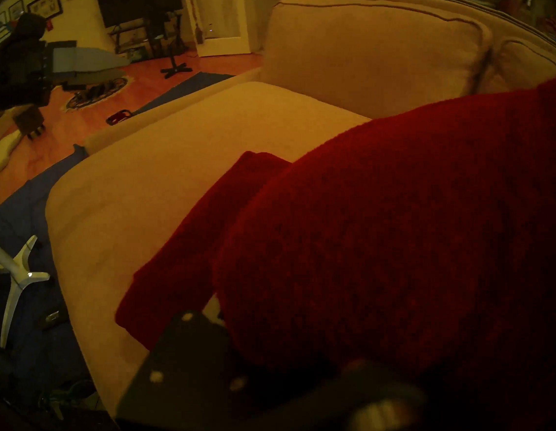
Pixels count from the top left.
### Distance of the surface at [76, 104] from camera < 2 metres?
No

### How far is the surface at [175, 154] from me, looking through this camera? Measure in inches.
About 17.8 inches from the camera.

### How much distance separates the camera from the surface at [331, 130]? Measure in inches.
Depth: 18.7 inches.

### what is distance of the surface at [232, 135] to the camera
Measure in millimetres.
It's roughly 479 millimetres from the lens.

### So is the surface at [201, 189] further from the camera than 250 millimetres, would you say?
Yes

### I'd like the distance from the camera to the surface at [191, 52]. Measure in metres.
It's 3.355 metres away.

